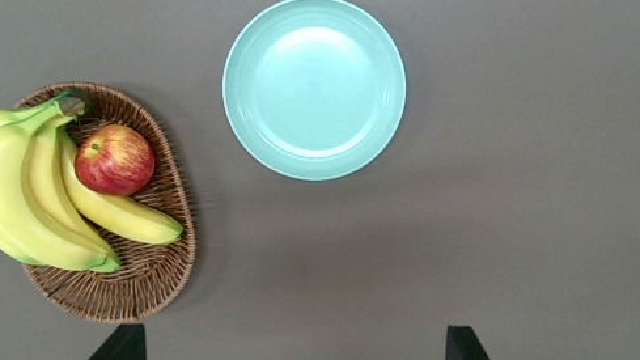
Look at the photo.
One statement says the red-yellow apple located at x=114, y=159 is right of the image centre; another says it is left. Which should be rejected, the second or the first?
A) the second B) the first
B) the first
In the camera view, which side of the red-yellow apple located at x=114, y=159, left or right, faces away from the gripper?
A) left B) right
A) left
